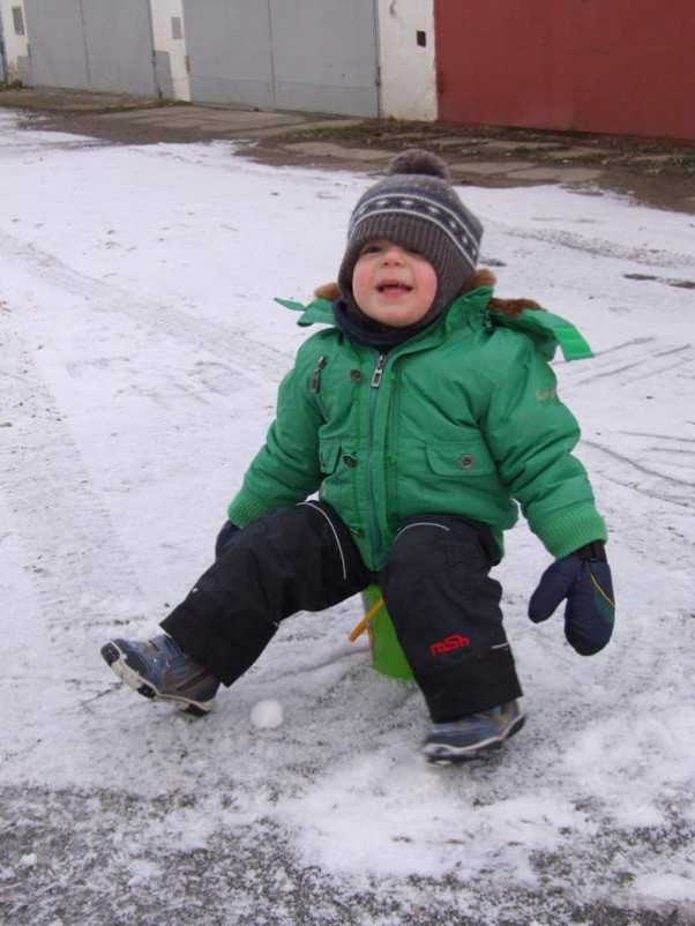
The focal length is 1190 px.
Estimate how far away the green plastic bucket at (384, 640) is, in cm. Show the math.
Edge pixels: (369, 587), (405, 682)
Actual size ≈ 19.1 cm
Size in the image = √((405 − 369)² + (682 − 587)²) = 102 px
Distance = focal length × actual size ÷ size in the image = 1190 × 19.1 ÷ 102 = 222.8 cm
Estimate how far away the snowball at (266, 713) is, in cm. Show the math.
Edge pixels: (250, 715), (283, 715)
Actual size ≈ 6.0 cm
Size in the image = 283 − 250 = 33 px
Distance = focal length × actual size ÷ size in the image = 1190 × 6.0 ÷ 33 = 216.4 cm
